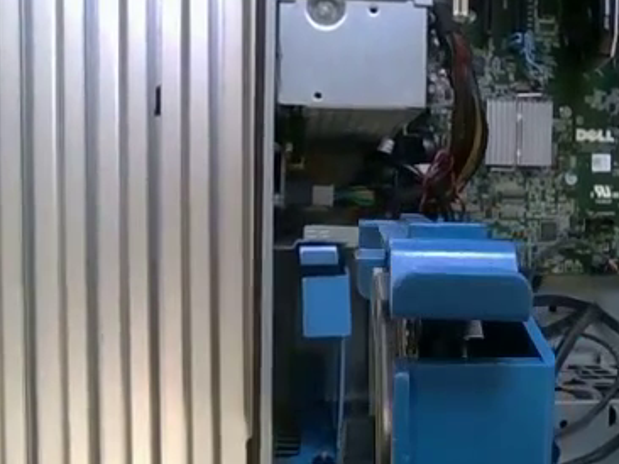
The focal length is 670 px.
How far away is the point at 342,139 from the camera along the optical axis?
1.331 feet

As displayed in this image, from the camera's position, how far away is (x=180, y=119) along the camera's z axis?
0.449 meters

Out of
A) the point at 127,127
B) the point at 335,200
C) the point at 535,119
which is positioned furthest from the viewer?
the point at 127,127

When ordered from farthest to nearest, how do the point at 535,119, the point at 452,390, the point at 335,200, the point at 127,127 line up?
the point at 127,127, the point at 535,119, the point at 335,200, the point at 452,390

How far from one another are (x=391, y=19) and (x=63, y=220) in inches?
10.48

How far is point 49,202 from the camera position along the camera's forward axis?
0.445 meters

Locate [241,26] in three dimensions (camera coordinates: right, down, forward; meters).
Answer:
(-0.045, -0.136, 0.451)

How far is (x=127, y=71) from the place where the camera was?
1.469 feet

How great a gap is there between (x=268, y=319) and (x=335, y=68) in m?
0.108

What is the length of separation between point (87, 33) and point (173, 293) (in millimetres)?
178

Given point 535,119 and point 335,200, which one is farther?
point 535,119

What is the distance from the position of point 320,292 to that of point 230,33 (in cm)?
23.0

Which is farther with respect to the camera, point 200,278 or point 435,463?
point 200,278

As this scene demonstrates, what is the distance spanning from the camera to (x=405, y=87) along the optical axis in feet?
0.925

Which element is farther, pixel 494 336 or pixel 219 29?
pixel 219 29

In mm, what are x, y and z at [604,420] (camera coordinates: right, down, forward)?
(163, 104, 355)

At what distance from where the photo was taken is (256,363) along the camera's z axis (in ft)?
0.929

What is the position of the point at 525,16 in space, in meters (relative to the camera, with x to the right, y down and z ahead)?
(0.140, -0.140, 0.426)

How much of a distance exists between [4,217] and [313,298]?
251mm

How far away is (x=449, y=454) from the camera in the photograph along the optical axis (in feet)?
0.303

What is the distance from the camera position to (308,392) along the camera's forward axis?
352 millimetres

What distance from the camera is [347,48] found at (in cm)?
28.1

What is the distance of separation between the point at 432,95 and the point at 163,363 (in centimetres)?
24.7
